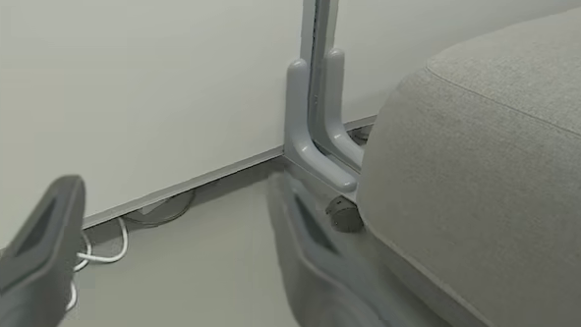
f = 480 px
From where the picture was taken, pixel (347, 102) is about 95 cm away.
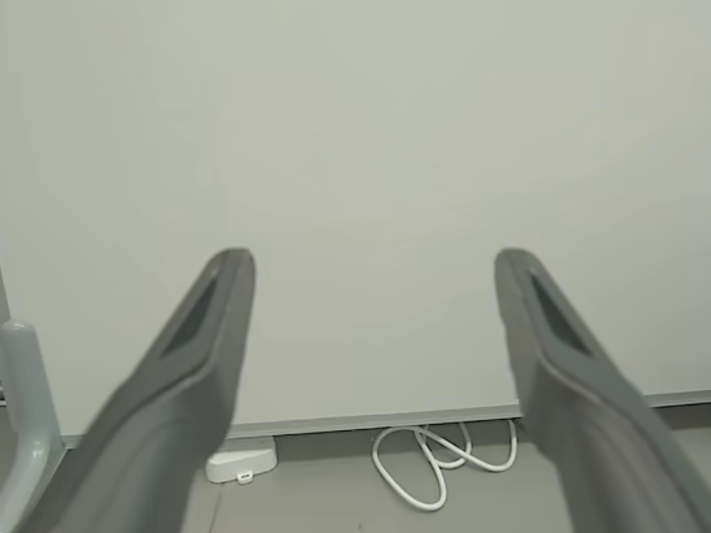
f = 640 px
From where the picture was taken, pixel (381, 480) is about 85 cm away.
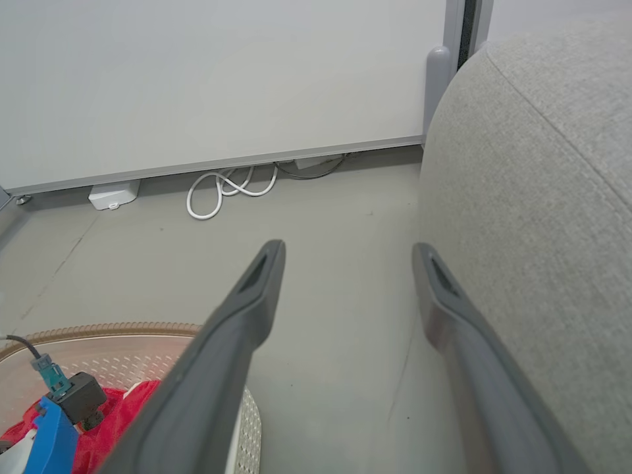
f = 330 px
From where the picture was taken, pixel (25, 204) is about 85 cm away.
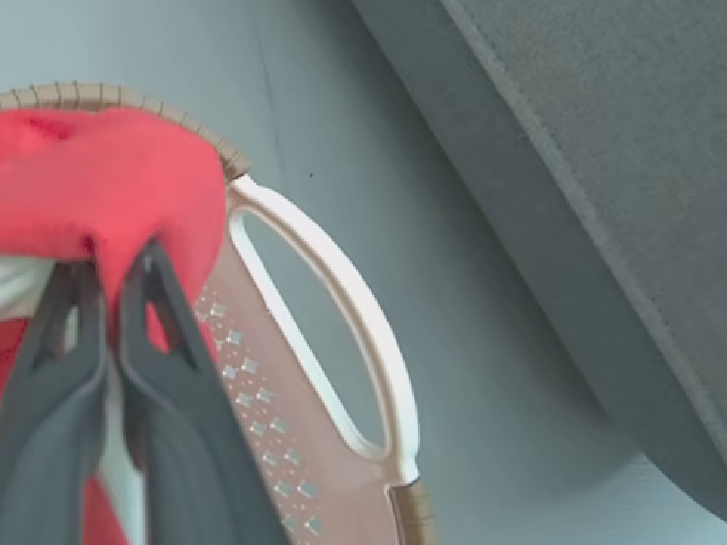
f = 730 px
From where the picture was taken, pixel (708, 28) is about 32 cm away.
